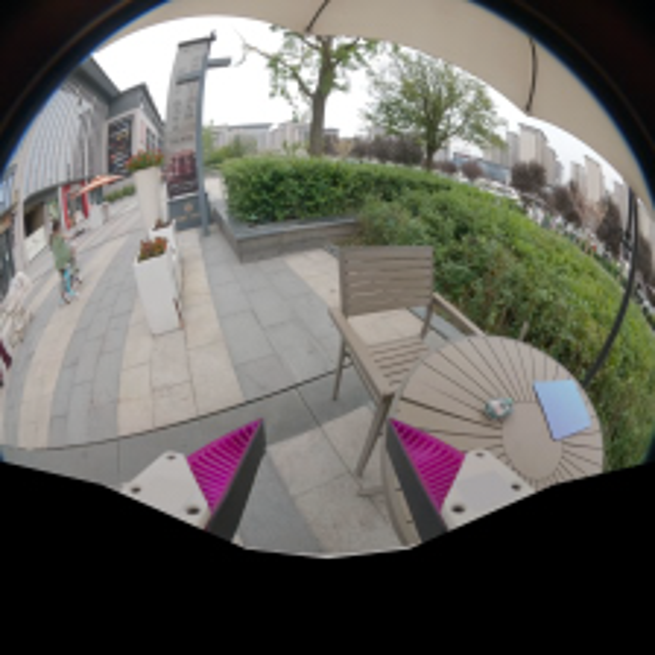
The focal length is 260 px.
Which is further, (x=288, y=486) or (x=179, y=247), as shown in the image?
(x=179, y=247)

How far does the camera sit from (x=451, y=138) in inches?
169.74

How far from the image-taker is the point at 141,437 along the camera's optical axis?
3.590ft

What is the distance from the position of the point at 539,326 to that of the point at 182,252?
418.7 cm

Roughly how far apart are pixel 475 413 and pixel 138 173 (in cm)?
503.3

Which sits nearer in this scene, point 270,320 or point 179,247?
point 270,320

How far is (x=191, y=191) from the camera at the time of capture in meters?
3.61

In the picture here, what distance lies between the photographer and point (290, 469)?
3.739 ft

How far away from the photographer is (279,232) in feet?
9.48

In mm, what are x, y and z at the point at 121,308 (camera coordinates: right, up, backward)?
(-2185, 191, -2029)

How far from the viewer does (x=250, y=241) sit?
9.085ft

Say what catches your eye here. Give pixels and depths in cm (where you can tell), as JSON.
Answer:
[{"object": "green hedge", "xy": [440, 211]}, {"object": "white box planter", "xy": [156, 285], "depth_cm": 160.1}, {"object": "tall sign", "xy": [188, 118]}, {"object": "wicker chair", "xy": [384, 302], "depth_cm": 112.1}, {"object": "paved walkway", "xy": [206, 337], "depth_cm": 181.3}, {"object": "round wooden slatted table", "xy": [498, 375], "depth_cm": 60.2}]

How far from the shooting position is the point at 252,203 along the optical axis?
2.76m

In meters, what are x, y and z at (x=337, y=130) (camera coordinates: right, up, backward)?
(0.205, 4.111, -4.172)

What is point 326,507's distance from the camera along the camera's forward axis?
994mm

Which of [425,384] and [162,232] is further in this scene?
[162,232]

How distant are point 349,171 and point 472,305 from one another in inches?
96.01

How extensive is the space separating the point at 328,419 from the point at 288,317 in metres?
0.98
